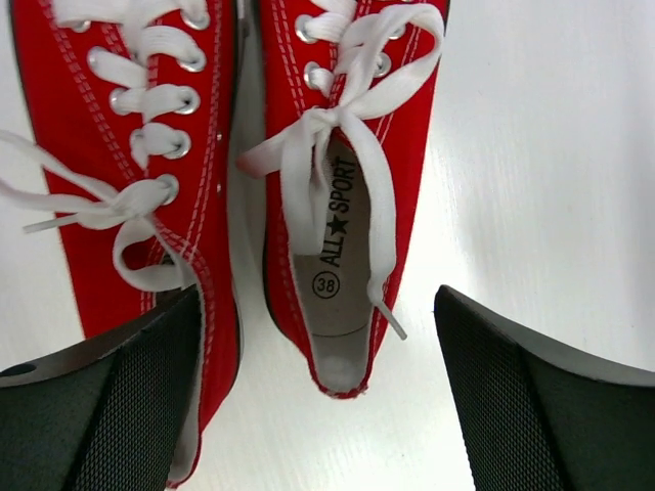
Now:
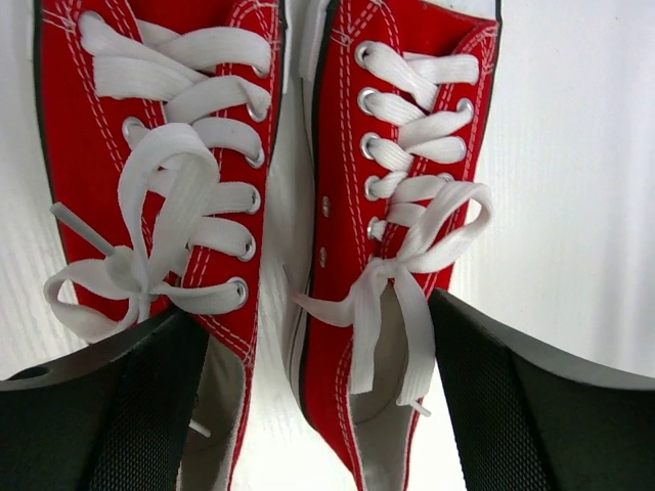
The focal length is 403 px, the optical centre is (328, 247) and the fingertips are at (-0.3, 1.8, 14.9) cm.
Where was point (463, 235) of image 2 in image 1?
[412, 72]
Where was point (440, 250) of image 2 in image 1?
[387, 88]
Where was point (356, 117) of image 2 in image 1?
out of view
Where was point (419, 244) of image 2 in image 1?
[360, 81]
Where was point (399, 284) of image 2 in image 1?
[347, 134]
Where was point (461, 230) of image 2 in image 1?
[409, 66]
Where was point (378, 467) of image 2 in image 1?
[343, 362]
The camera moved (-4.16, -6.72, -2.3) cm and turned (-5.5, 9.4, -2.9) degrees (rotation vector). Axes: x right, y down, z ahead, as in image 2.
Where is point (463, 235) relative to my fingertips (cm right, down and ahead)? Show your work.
Match in image 1: (412, 72)
Lens distortion: small
Without the rotation = (412, 72) rotated by (5.5, -9.4, 2.9) degrees = (357, 32)
Shift in y = 32 - 235 = -203 px
Pixels from centre = 32 - 247 = -215 px
Depth = (focal length × move down - pixels from centre × move ahead) / shift = (403 × (-6.72) - (-215) × (-2.3)) / (-203) = (-2708.16 - 494.5) / (-203) = -3202.66 / (-203) = 15.8 cm
Right of the camera = (x - centre x) × depth / focal length = (463 - 328) × 15.8 / 403 = 5.3 cm
Down from the camera = (y - centre y) × depth / focal length = (235 - 247) × 15.8 / 403 = -0.5 cm
Offset = (right, down, depth) - fingertips = (5.3, -0.5, 15.8) - (-0.3, 1.8, 14.9) = (5.6, -2.3, 0.9) cm
Would the fingertips close on that exact spot? no
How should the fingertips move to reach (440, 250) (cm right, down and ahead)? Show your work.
Match in image 1: (387, 88)
Lens distortion: small
Without the rotation = (387, 88) rotated by (5.5, -9.4, 2.9) degrees = (331, 45)
Shift in y = 45 - 250 = -205 px
Pixels from centre = 45 - 247 = -202 px
Depth = (focal length × move down - pixels from centre × move ahead) / shift = (403 × (-6.72) - (-202) × (-2.3)) / (-205) = (-2708.16 - 464.6) / (-205) = -3172.76 / (-205) = 15.5 cm
Right of the camera = (x - centre x) × depth / focal length = (440 - 328) × 15.5 / 403 = 4.3 cm
Down from the camera = (y - centre y) × depth / focal length = (250 - 247) × 15.5 / 403 = 0.1 cm
Offset = (right, down, depth) - fingertips = (4.3, 0.1, 15.5) - (-0.3, 1.8, 14.9) = (4.6, -1.7, 0.6) cm
Would the fingertips close on that exact spot? no
